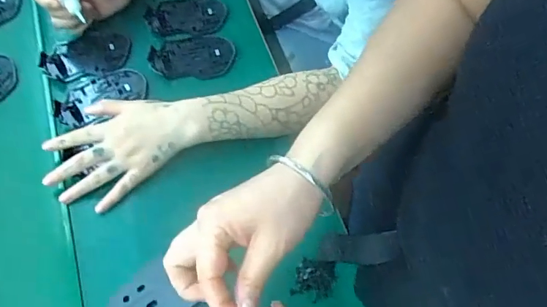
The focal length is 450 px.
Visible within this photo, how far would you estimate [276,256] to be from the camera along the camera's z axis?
29.4cm

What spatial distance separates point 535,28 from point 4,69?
0.63 m

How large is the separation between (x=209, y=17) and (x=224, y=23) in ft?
0.08

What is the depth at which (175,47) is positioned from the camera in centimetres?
63.7

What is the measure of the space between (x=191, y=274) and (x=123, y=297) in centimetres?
19.4

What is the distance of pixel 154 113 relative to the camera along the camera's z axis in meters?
0.53

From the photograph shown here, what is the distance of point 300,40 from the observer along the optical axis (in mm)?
855

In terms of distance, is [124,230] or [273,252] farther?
[124,230]

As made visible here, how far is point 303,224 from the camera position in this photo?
11.83 inches

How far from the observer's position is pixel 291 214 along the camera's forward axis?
29.8 cm

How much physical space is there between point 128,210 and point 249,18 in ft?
1.10

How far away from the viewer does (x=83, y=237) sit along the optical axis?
506 millimetres

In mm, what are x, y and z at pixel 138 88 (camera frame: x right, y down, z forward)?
(-180, -88, 599)

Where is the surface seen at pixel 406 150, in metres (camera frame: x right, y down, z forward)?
(0.116, -0.003, 0.391)

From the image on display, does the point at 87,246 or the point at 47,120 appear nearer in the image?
the point at 87,246

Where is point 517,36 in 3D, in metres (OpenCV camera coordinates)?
(0.126, -0.060, 0.232)

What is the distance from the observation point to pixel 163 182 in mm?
531

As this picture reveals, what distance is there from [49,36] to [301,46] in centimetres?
43.4

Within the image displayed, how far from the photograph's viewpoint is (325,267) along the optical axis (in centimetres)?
50.0

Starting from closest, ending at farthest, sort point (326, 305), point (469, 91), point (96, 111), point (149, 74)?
point (469, 91), point (326, 305), point (96, 111), point (149, 74)

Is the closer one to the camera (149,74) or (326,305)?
(326,305)

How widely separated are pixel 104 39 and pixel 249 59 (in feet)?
0.68

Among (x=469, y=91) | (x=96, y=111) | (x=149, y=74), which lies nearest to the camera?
(x=469, y=91)
